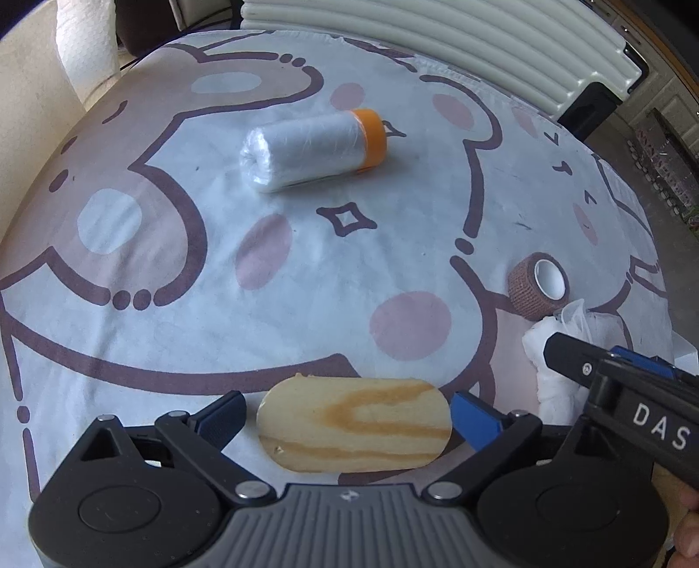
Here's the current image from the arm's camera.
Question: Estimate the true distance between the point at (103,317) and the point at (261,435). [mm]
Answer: My estimate is 118 millimeters.

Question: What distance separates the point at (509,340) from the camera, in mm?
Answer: That's 194 millimeters.

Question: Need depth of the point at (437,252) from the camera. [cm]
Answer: About 20.2 centimeters from the camera.

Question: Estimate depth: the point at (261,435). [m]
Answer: It's roughly 0.131 meters from the lens.

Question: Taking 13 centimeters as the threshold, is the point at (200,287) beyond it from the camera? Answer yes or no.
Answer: Yes

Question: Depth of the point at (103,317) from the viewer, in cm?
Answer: Somewhere near 15.1 centimeters.

